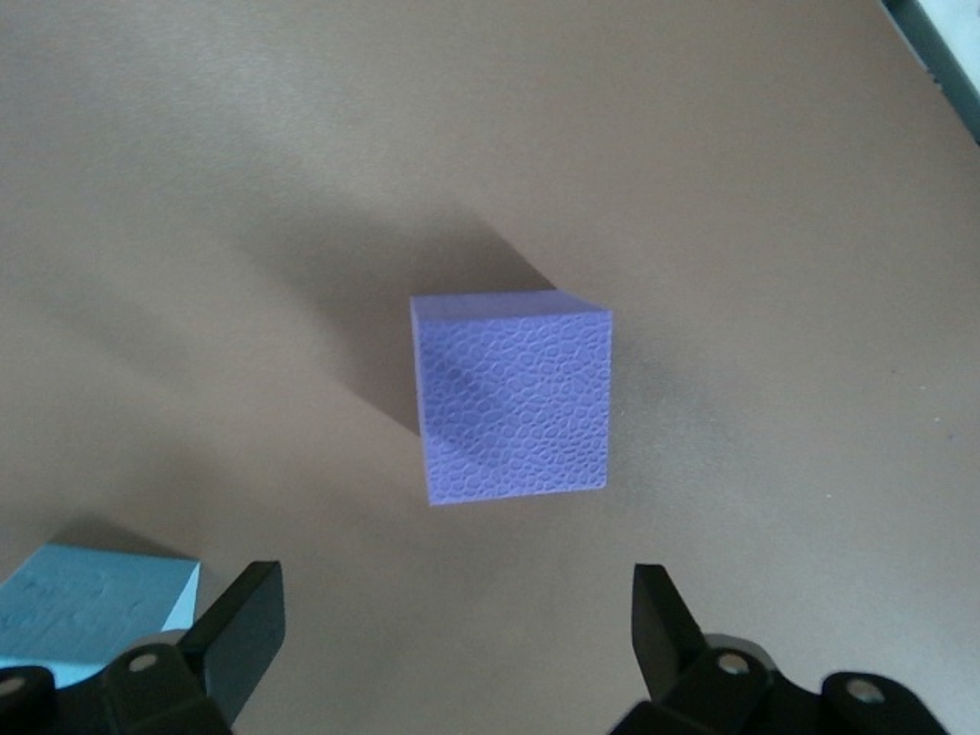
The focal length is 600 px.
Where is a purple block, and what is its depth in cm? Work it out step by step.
Pixel: (512, 366)
Opposite edges: (418, 401), (609, 386)
Apparent size = sqrt((609 - 418)**2 + (401 - 386)**2) = 192 px
Physical size ~ 6.2 cm
Distance from the camera = focal length * physical size / apparent size = 600 * 6.2 / 192 = 19.4 cm
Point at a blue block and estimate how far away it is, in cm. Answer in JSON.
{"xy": [77, 605], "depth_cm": 20.7}
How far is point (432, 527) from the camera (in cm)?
26.2
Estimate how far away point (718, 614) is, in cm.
30.2
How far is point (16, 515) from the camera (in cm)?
22.9
